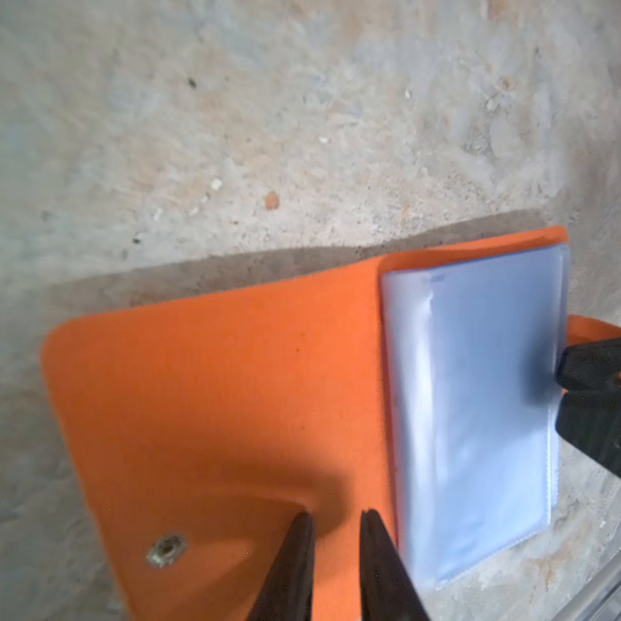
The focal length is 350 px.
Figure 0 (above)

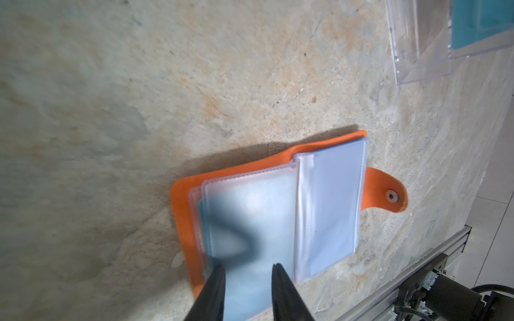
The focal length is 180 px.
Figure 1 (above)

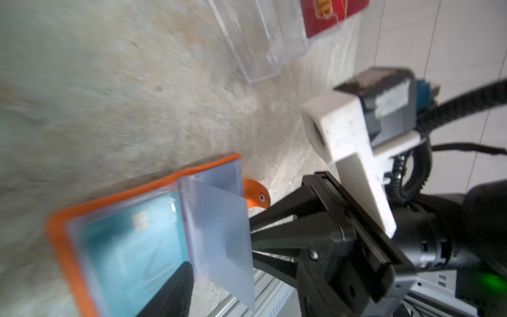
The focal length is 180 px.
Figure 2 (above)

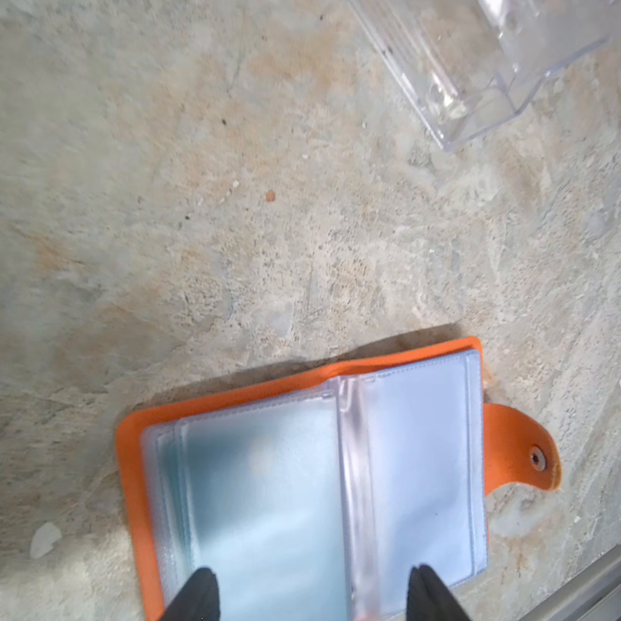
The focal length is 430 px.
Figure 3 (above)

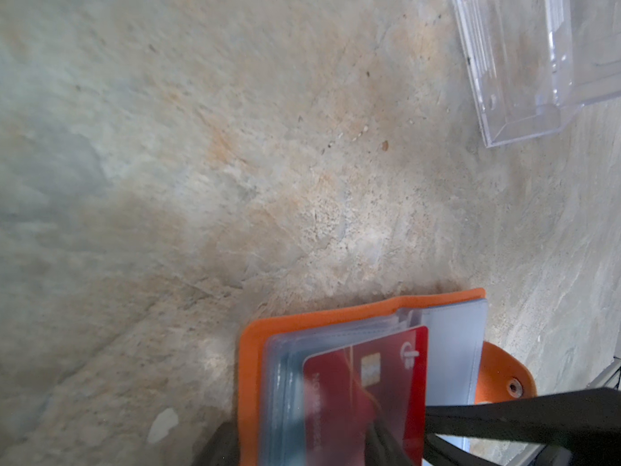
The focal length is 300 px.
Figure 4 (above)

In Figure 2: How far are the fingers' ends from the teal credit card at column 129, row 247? 7.5 cm
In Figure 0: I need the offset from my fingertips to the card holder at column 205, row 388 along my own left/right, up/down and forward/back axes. 2.8 cm left, 4.3 cm up, 0.3 cm forward
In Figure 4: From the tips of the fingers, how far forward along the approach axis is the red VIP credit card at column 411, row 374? 2.5 cm
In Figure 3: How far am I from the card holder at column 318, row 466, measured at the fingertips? 5.2 cm
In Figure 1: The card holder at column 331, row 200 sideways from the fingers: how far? 6.1 cm right
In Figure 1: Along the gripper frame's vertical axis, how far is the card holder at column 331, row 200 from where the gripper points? 1.3 cm up
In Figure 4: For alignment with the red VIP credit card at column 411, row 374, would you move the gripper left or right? Right
